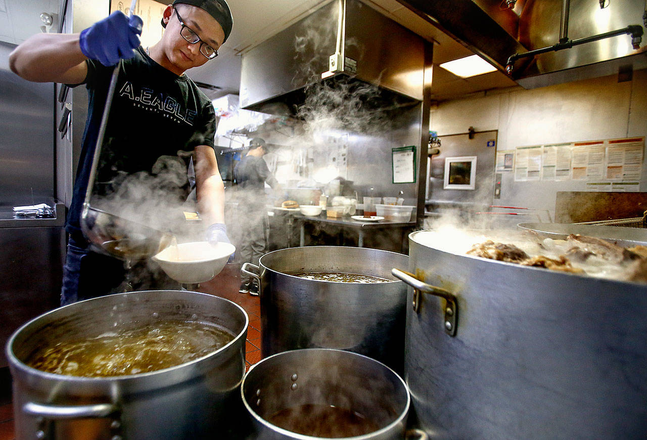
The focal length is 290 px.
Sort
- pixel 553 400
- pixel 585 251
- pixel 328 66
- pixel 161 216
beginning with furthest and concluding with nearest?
pixel 328 66, pixel 161 216, pixel 585 251, pixel 553 400

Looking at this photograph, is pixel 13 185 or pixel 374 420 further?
pixel 13 185

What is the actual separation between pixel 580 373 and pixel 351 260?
114 cm

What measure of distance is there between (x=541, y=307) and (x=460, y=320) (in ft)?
0.58

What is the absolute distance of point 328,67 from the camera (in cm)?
300

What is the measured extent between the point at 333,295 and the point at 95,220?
2.51ft

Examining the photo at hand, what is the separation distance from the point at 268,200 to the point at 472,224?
3244 millimetres

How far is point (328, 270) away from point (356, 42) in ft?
8.18

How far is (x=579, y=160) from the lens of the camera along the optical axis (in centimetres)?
454

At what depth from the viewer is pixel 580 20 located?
1.90m

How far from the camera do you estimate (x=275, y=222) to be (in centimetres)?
457

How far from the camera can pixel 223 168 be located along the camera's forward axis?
639 cm

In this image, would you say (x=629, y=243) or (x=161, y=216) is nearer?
(x=629, y=243)

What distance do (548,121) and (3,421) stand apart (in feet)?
22.9

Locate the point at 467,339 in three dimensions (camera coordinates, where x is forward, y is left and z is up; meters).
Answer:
(0.65, -0.32, -0.26)

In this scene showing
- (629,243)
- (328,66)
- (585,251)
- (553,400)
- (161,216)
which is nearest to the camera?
(553,400)

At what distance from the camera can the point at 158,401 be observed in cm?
55

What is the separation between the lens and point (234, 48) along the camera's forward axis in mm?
4145

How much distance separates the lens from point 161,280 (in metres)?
1.64

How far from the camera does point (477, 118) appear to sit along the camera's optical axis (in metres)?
5.56

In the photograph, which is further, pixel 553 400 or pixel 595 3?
pixel 595 3

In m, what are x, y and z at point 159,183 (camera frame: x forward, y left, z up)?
(1.69, 0.94, 0.21)

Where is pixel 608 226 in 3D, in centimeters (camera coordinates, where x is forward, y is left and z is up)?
(151, -147, -4)
